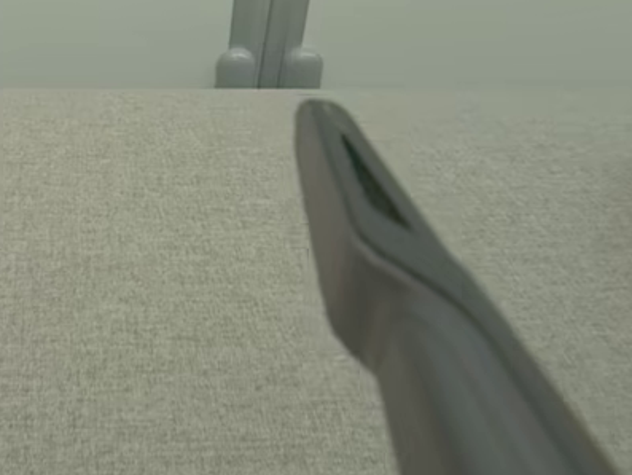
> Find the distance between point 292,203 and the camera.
13.6in
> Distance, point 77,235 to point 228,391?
3.6in
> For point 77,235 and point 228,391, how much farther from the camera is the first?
1.7in
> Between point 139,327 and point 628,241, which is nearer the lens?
point 139,327
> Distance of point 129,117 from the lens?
15.6in
